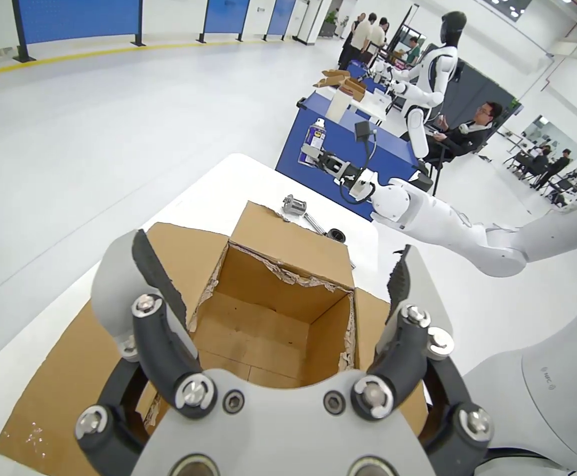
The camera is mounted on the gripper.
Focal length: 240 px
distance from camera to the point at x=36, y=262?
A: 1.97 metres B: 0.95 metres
B
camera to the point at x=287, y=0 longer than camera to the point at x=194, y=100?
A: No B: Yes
B
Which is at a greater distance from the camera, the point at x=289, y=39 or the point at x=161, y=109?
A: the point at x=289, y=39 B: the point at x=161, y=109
A
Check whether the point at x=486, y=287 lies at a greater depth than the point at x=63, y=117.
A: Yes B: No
A
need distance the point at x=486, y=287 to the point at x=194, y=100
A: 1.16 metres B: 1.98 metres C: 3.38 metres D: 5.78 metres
C
